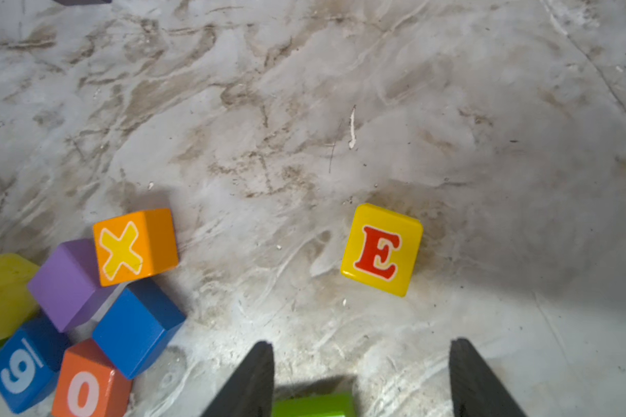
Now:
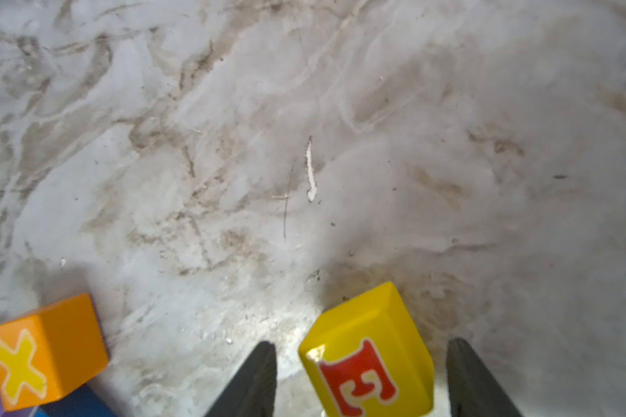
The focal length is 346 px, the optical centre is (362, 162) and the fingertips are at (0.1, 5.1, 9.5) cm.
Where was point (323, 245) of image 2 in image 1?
[356, 179]
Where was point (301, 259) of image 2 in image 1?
[340, 188]
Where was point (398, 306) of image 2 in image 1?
[407, 214]
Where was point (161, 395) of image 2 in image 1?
[218, 289]
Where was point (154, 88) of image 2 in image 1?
[245, 64]
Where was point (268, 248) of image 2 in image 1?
[316, 180]
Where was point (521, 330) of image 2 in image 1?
[485, 240]
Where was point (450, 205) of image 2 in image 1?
[445, 156]
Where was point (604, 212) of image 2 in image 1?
[539, 164]
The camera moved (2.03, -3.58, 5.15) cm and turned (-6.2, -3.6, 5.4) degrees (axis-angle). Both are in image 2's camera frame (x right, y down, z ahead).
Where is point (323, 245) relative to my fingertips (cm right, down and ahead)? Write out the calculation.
Match in image 1: (356, 179)
Lens distortion: small
Without the rotation = (356, 179) rotated by (6.2, 3.6, -5.4) degrees = (378, 141)
Disparity in y = 141 - 245 = -104 px
Pixels from centre = 141 - 162 = -21 px
Depth = (focal length * move down - pixels from centre * move ahead) / disparity = (346 * (-3.58) - (-21) * 5.15) / (-104) = (-1238.68 - (-108.15)) / (-104) = -1130.53 / (-104) = 10.9 cm
Right of the camera: about -1.2 cm
Down from the camera: about 2.4 cm
Offset = (right, down, depth) - fingertips = (-1.2, 2.4, 10.9) - (0.1, 5.1, 9.5) = (-1.3, -2.7, 1.4) cm
Between the fingers? no
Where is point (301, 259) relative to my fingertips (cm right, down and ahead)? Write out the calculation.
Match in image 1: (340, 188)
Lens distortion: small
Without the rotation = (340, 188) rotated by (6.2, 3.6, -5.4) degrees = (363, 151)
Disparity in y = 151 - 259 = -108 px
Pixels from centre = 151 - 162 = -11 px
Depth = (focal length * move down - pixels from centre * move ahead) / disparity = (346 * (-3.58) - (-11) * 5.15) / (-108) = (-1238.68 - (-56.65)) / (-108) = -1182.03 / (-108) = 10.9 cm
Right of the camera: about -1.9 cm
Down from the camera: about 2.8 cm
Offset = (right, down, depth) - fingertips = (-1.9, 2.8, 10.9) - (0.1, 5.1, 9.5) = (-2.0, -2.3, 1.4) cm
Between the fingers? no
